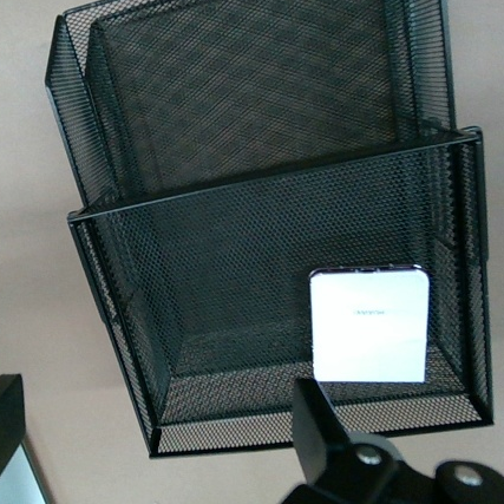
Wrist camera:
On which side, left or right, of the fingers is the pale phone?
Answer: Right for the pale phone.
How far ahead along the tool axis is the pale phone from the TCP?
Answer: 13.3 centimetres more.
